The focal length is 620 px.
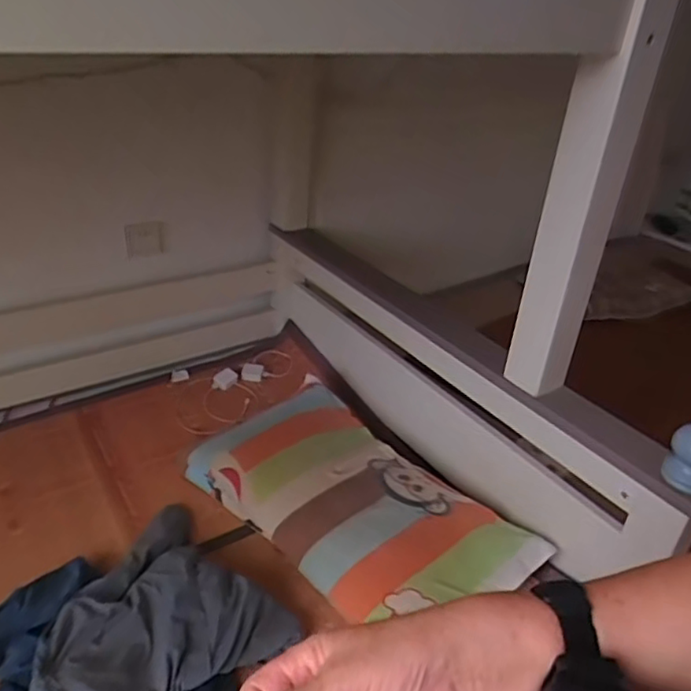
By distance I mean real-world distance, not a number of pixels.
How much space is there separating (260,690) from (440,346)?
0.972 metres

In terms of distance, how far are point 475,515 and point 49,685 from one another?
0.765 meters

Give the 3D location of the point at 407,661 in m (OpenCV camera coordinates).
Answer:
(0.033, 0.169, 0.329)

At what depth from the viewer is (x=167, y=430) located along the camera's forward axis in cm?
154.9

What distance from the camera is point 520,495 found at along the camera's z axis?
119.9 centimetres

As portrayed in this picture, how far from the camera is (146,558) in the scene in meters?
1.170

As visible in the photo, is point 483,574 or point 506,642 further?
point 483,574

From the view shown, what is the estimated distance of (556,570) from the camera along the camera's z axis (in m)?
1.175

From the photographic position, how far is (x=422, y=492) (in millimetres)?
1235

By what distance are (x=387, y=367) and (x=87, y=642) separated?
0.841 metres

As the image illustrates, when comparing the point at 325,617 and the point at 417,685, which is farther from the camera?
the point at 325,617

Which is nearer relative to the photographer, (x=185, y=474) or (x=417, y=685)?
(x=417, y=685)

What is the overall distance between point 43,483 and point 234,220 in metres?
0.808

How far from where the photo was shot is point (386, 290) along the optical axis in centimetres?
138.5

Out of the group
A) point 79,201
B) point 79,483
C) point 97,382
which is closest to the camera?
point 79,483

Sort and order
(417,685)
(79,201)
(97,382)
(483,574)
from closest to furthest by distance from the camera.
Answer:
(417,685) < (483,574) < (79,201) < (97,382)

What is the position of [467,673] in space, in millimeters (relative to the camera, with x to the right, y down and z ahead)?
(67, 181, 341)

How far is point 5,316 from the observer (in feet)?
5.213

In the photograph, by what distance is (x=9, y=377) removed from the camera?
5.310ft

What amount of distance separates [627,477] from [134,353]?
1.301 metres

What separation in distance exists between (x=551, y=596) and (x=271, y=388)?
1.362m

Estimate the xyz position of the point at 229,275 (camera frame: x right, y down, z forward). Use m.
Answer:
(-0.332, -0.199, 1.767)

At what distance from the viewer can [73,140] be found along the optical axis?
4.566 feet
